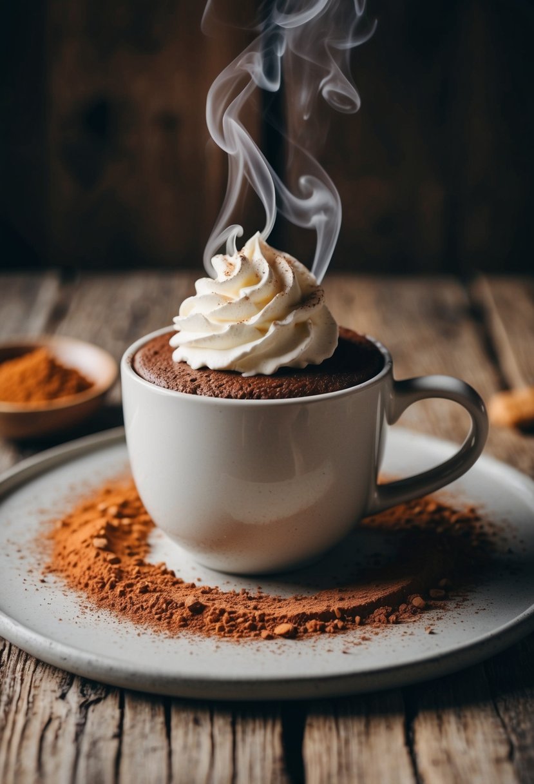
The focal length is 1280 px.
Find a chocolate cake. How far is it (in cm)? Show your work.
Position in the image: (276, 385)
Opposite edges: (138, 374), (382, 367)
Size in pixels = √((382 - 138)² + (374 - 367)²) = 244 px
Real size ≈ 8.3 cm
Distance = focal length · real size / size in pixels = 1280 · 8.3 / 244 = 43.5 cm
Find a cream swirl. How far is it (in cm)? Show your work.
Position in the image: (254, 315)
Opposite edges: (174, 326), (326, 307)
Size in pixels = √((326 - 174)² + (326 - 307)²) = 153 px
Real size ≈ 5.3 cm
Distance = focal length · real size / size in pixels = 1280 · 5.3 / 153 = 44.3 cm
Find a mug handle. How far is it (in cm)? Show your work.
Position in the image: (450, 465)
Opposite edges: (375, 514), (460, 380)
Size in pixels = √((460 - 375)² + (514 - 380)²) = 159 px
Real size ≈ 5.6 cm
Distance = focal length · real size / size in pixels = 1280 · 5.6 / 159 = 45.1 cm
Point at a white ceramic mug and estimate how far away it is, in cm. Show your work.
Position in the image: (275, 463)
Opposite edges: (134, 478), (485, 441)
Size in pixels = √((485 - 134)² + (478 - 441)²) = 353 px
Real size ≈ 11.9 cm
Distance = focal length · real size / size in pixels = 1280 · 11.9 / 353 = 43.2 cm
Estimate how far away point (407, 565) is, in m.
0.447
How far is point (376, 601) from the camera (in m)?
0.423
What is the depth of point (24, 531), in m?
0.476
